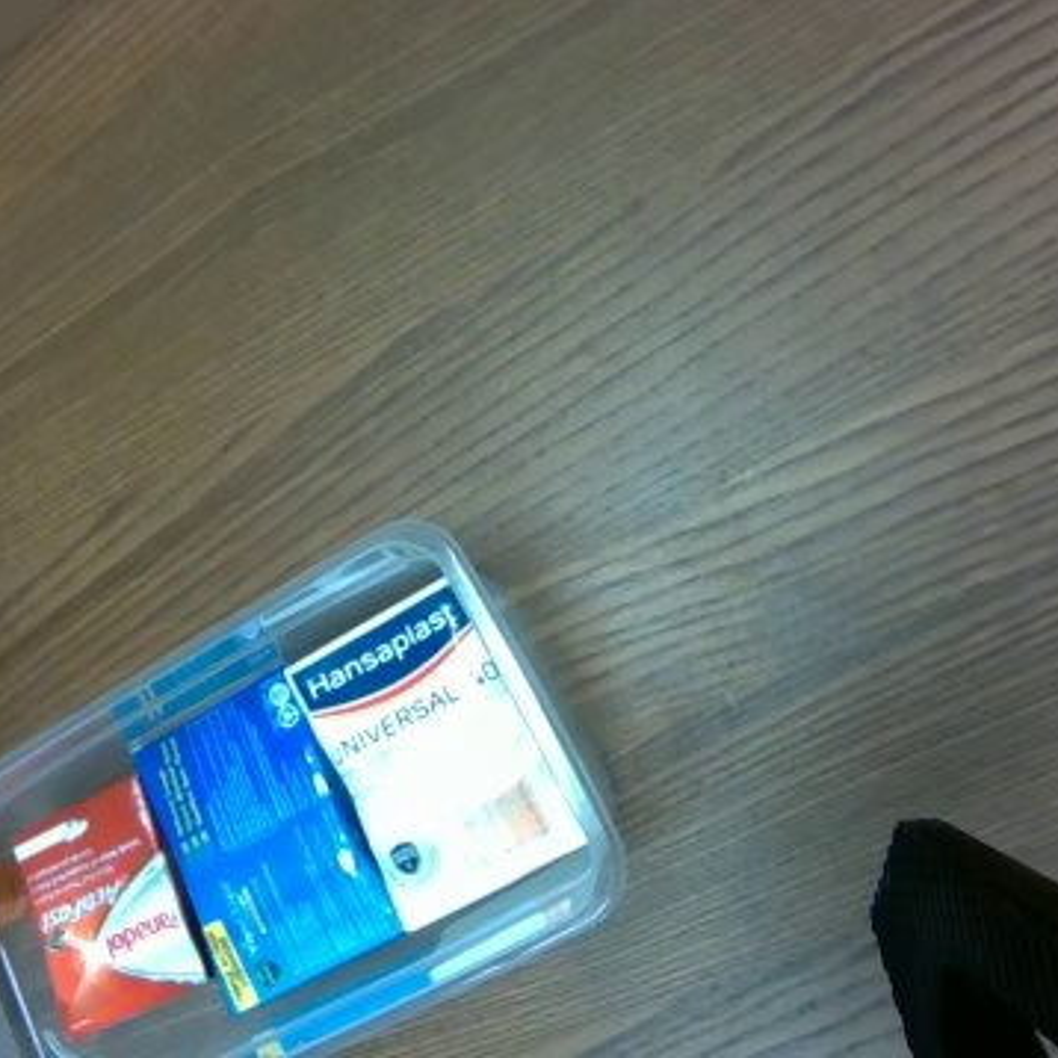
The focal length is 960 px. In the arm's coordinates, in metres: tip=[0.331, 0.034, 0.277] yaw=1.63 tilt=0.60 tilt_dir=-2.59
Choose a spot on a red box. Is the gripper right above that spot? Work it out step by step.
Red box: pixel (110, 923)
Spot straight below the gripper: (643, 684)
Error right in the picture ≈ -0.212 m
Error up in the picture ≈ -0.102 m
Picture right, in the arm's axes = (cos(yaw), sin(yaw)) = (cos(1.63), sin(1.63)) = (-0.059, 0.998)
Picture up, in the arm's axes = (-sin(yaw), cos(yaw)) = (-0.998, -0.059)
Move = error right · picture right + error up · picture up = -0.212 · (-0.059, 0.998) + (-0.102) · (-0.998, -0.059) = (0.114, -0.206) m
New position = tip + move = (0.331, 0.034) + (0.114, -0.206) = (0.445, -0.172) m
Length of the move = √(0.114² + (-0.206)²) = 0.235 m
Lined up (within 0.02 m)? 0.235 ≥ 0.02, so no
